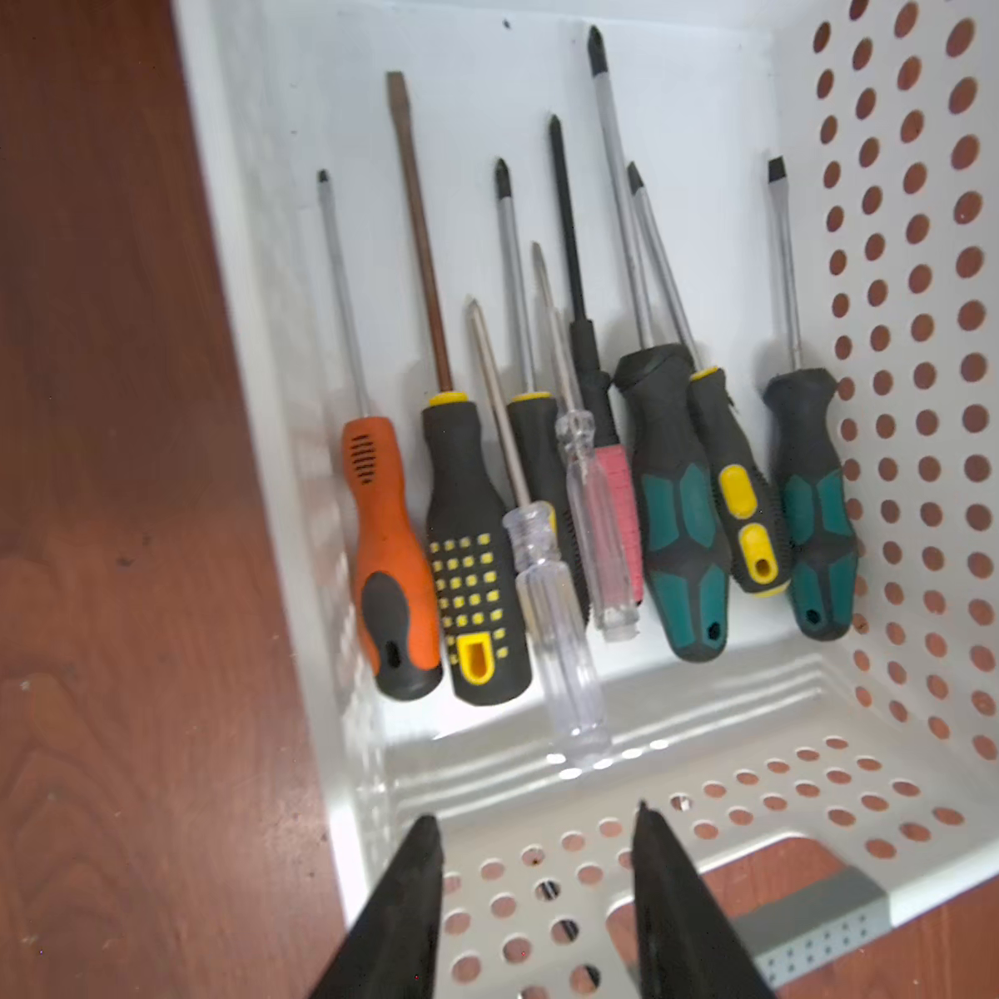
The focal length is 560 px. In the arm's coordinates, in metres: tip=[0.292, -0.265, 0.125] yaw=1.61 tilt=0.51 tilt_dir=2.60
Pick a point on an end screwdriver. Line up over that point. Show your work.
End screwdriver: at (397, 622)
Going straight down, the gripper lands at: (455, 671)
Offset right in the picture ≈ -0.017 m
Offset up in the picture ≈ 0.016 m
Picture right, in the arm's axes = (cos(yaw), sin(yaw)) = (cos(1.61), sin(1.61)) = (-0.039, 0.999)
Picture up, in the arm's axes = (-sin(yaw), cos(yaw)) = (-0.999, -0.039)
Move = offset right × picture right + offset up × picture up = -0.017 × (-0.039, 0.999) + 0.016 × (-0.999, -0.039) = (-0.015, -0.018) m
New position = tip + move = (0.292, -0.265) + (-0.015, -0.018) = (0.277, -0.283) m
Length of the move = √((-0.015)² + (-0.018)²) = 0.023 m
Already lined up (within 0.02 m)? 0.023 ≥ 0.02, so no
